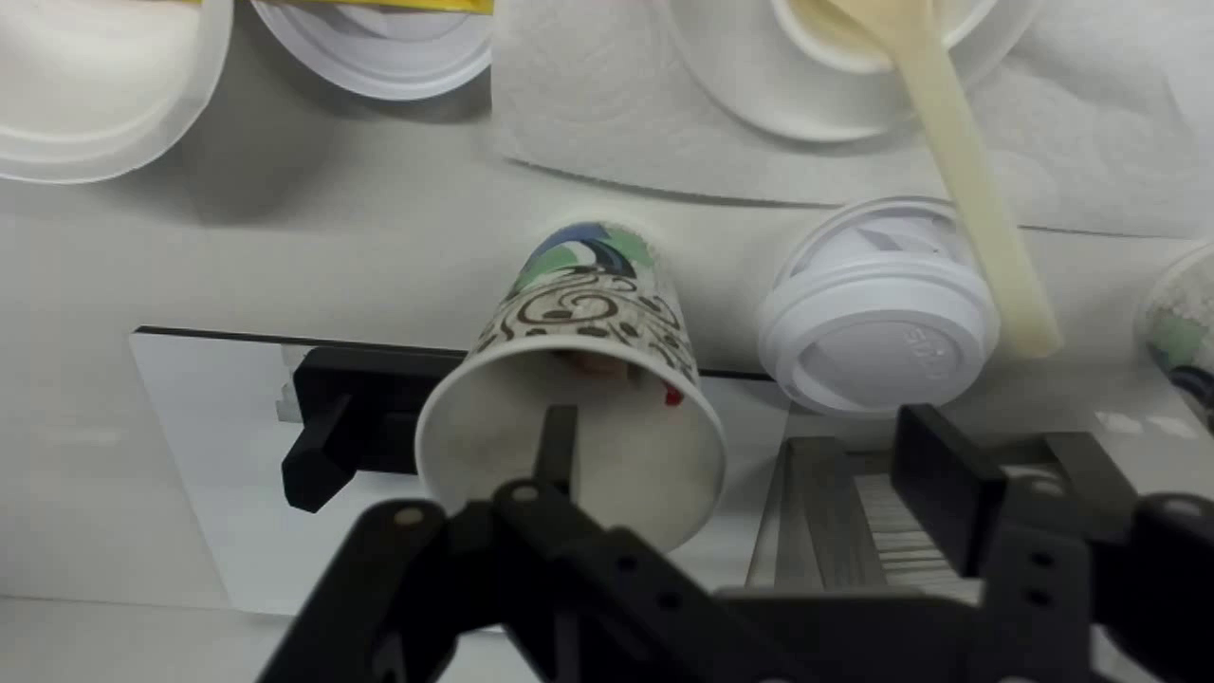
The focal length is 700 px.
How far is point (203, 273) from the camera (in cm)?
30.1
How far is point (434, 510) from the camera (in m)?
0.113
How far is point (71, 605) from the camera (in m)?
0.442
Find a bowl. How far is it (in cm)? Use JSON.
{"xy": [836, 44], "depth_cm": 18.9}
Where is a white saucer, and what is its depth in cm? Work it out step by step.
Position in the image: (390, 53)
Opposite edges: (284, 45), (489, 61)
Span in pixels = √((489 − 284)² + (61 − 45)²) = 206 px
Actual span ≈ 6.9 cm
Depth = focal length × actual span ÷ span in pixels = 700 × 6.9 ÷ 206 = 23.4 cm
